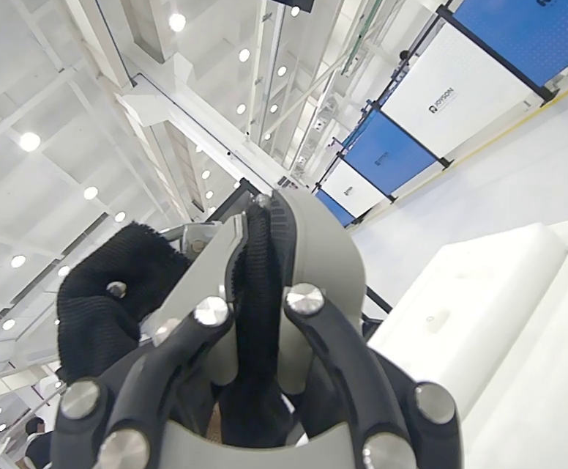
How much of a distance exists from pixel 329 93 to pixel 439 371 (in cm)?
527.0

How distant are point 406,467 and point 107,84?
3.733 meters

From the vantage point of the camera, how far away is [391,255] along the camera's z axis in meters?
3.236

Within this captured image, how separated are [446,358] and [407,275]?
7.380 ft

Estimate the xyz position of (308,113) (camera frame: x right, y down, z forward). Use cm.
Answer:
(35.5, -179.2, 522.2)

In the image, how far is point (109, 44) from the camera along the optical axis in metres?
2.648

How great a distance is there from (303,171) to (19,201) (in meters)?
3.560

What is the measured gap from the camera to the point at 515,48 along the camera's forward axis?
268.5 cm

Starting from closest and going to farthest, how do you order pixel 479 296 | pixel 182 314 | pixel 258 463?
pixel 258 463, pixel 182 314, pixel 479 296

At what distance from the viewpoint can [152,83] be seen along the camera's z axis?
324.7 centimetres

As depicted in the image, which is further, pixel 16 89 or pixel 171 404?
pixel 16 89

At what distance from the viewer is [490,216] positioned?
7.034 ft

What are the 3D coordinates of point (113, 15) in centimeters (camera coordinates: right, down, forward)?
(-149.3, -189.0, 287.6)

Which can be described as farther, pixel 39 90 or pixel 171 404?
pixel 39 90

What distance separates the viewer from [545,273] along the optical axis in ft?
1.295

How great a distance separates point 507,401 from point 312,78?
18.205ft

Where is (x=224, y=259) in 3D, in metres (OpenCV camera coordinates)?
(-0.018, 0.008, 0.105)

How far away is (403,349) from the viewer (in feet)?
1.593

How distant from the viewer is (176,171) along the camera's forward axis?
503.5 centimetres

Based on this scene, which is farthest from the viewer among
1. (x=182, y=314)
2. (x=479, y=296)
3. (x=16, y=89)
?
(x=16, y=89)

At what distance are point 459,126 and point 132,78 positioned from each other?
3.257 m

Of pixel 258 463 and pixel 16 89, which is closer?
pixel 258 463

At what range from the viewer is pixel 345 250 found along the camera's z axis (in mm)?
104
